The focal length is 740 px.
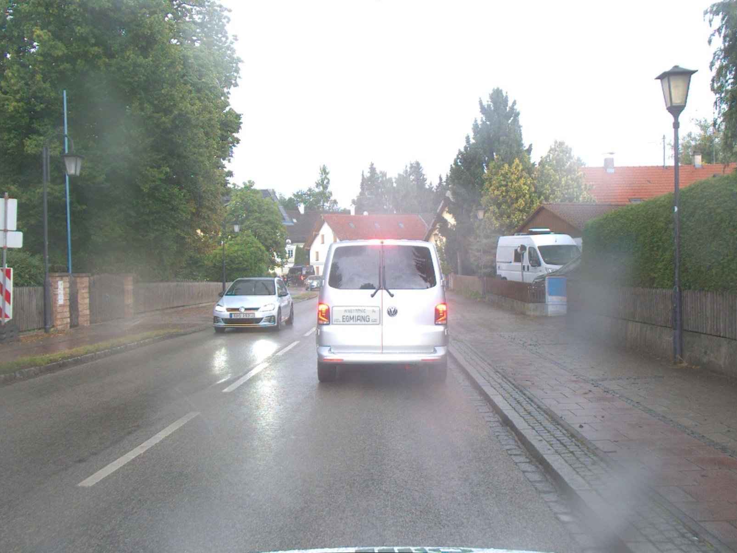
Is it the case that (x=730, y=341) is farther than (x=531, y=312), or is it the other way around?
(x=531, y=312)

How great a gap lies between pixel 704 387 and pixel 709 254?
7.38 feet

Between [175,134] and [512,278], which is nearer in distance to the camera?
[175,134]

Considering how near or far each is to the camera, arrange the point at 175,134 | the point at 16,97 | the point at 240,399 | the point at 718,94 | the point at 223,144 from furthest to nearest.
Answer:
the point at 223,144
the point at 175,134
the point at 16,97
the point at 718,94
the point at 240,399

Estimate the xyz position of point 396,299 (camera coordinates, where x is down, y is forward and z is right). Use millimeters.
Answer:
(294, 9864, 374)

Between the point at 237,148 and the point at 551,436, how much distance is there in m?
34.1

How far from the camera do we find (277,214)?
212 ft

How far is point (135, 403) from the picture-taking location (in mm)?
8918

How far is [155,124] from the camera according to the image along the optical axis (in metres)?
24.1

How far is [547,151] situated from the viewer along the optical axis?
39.6 metres

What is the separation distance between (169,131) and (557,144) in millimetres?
22174

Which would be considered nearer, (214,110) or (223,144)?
(214,110)

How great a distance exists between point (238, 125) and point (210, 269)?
83.8 feet

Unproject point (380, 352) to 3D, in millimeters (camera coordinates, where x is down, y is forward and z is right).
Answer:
(962, 9828, 162)

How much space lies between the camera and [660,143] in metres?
47.8

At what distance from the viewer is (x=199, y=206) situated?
3157cm

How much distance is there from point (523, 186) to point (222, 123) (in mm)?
15198

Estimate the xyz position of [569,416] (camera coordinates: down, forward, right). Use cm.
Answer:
(133, 738, 200)

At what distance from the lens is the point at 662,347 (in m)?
12.0

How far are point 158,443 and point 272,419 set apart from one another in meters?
1.42

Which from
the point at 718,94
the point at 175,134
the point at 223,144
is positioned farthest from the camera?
the point at 223,144

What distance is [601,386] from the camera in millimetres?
9157

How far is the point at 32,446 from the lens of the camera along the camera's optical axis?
22.0ft
